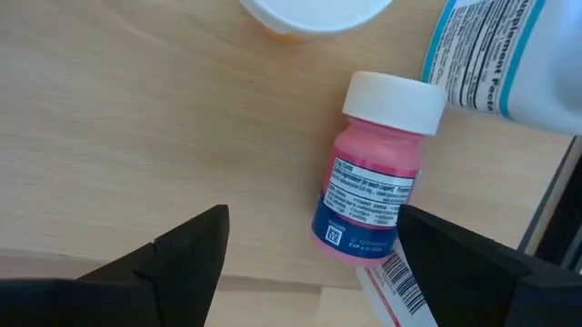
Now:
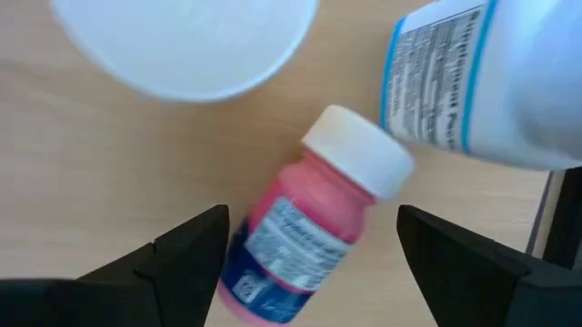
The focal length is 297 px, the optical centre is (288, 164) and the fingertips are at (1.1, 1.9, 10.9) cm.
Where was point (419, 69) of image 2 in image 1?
[468, 40]
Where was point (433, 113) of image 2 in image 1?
[476, 80]
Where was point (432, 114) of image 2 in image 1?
[475, 81]
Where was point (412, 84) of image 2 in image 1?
[459, 54]
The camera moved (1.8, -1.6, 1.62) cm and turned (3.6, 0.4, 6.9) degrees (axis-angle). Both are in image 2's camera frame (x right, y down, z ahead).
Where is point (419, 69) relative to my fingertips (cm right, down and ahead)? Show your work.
In image 1: (468, 40)
Lens distortion: small
Without the rotation = (468, 40) rotated by (-3.6, -0.4, -6.9) degrees = (446, 42)
Parallax in x = 446 − 419 = 27 px
Pixels from centre = 446 − 288 = 158 px
Depth = (focal length × move right − pixels from centre × move ahead) / parallax = (297 × 1.8 − 158 × 1.62) / 27 = (534.6 − 255.96) / 27 = 278.64 / 27 = 10.3 cm
Right of the camera = (x − centre x) × depth / focal length = (419 − 288) × 10.3 / 297 = 4.5 cm
Down from the camera = (y − centre y) × depth / focal length = (69 − 164) × 10.3 / 297 = -3.3 cm
Offset = (right, down, depth) − fingertips = (4.5, -3.3, 10.3) − (1.1, 1.9, 10.9) = (3.4, -5.2, -0.6) cm
Between the fingers? no
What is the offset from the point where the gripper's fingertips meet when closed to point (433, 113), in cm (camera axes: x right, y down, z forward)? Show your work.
In image 1: (476, 80)
Lens distortion: small
Without the rotation = (476, 80) rotated by (-3.6, -0.4, -6.9) degrees = (460, 79)
Parallax in y = 79 − 113 = -34 px
Pixels from centre = 79 − 164 = -85 px
Depth = (focal length × move down − pixels from centre × move ahead) / parallax = (297 × (-1.6) − (-85) × 1.62) / (-34) = (-475.2 − (-137.7)) / (-34) = -337.5 / (-34) = 9.9 cm
Right of the camera = (x − centre x) × depth / focal length = (433 − 288) × 9.9 / 297 = 4.8 cm
Down from the camera = (y − centre y) × depth / focal length = (113 − 164) × 9.9 / 297 = -1.7 cm
Offset = (right, down, depth) − fingertips = (4.8, -1.7, 9.9) − (1.1, 1.9, 10.9) = (3.7, -3.6, -1.0) cm
Between the fingers? no
